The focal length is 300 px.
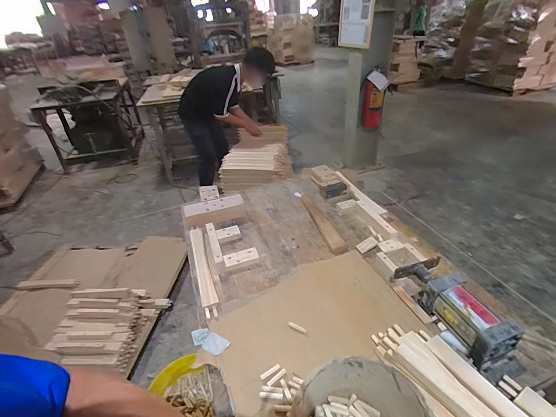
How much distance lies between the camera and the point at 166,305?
164.4 cm

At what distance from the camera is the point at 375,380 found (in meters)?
0.522

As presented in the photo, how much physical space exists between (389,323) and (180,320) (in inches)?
50.65

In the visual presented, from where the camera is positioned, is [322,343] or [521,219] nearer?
[322,343]

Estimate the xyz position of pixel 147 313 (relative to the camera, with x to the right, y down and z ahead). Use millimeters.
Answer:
(-680, 545, 1573)

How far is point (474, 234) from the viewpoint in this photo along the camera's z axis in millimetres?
2044

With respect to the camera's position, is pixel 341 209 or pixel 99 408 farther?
pixel 341 209

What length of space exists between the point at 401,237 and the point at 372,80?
183.9 centimetres

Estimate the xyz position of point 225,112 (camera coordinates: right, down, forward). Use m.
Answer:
(-0.381, -0.700, 2.211)

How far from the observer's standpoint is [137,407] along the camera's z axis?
1.002ft

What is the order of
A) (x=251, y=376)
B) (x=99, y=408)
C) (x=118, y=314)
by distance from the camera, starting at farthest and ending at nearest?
(x=118, y=314) > (x=251, y=376) > (x=99, y=408)

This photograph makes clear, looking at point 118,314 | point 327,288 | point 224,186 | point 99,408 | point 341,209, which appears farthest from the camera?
point 224,186

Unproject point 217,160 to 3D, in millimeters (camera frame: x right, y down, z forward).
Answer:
(-539, -429, 2690)

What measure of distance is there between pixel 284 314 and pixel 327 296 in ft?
0.429

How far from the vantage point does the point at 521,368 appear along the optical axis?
0.652 meters

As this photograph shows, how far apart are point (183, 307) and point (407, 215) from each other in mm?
1669

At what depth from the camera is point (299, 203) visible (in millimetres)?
1259

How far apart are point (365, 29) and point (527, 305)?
205.4cm

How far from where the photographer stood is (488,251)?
1.911 meters

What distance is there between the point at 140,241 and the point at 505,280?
2.288 m

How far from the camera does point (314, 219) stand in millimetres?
1094

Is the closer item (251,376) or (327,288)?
(251,376)

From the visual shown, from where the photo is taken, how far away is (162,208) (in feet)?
8.293
